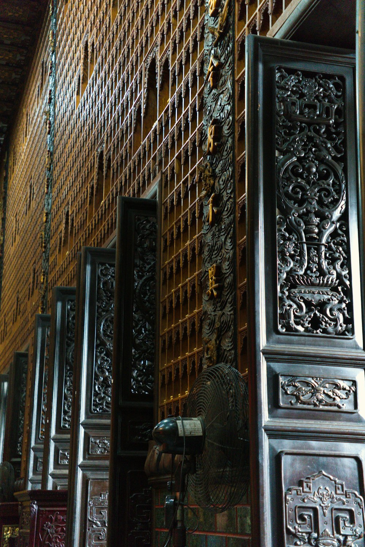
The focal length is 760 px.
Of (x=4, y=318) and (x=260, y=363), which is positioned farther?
(x=4, y=318)

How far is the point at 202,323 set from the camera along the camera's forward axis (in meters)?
4.84

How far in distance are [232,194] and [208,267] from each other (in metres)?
0.52

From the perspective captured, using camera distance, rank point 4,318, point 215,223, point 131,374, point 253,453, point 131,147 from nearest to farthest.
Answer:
point 253,453 < point 215,223 < point 131,374 < point 131,147 < point 4,318

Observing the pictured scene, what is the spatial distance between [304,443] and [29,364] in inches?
387

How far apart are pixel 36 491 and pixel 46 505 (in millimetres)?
237

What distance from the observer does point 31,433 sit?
1120 centimetres

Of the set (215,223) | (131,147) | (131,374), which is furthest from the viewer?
(131,147)

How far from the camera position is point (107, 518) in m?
6.84

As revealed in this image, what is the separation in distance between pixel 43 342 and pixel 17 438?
3.86 metres

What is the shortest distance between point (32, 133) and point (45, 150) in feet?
8.73

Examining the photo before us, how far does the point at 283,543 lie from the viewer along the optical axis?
3.21 m

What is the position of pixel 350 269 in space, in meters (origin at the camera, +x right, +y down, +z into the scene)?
(0.84, -0.02, 3.80)

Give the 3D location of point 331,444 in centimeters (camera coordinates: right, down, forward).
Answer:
(68, 78, 347)

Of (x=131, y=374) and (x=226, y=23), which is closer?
(x=226, y=23)

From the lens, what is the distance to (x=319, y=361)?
357cm

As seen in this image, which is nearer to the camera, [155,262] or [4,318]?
[155,262]

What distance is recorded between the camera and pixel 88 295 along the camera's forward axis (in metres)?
7.86

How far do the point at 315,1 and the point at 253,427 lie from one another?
211 cm

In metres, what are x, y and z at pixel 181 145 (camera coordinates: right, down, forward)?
(-0.01, -0.98, 5.80)

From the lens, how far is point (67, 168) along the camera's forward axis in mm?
11484

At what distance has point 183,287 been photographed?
17.8 ft

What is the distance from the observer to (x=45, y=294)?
12750 millimetres
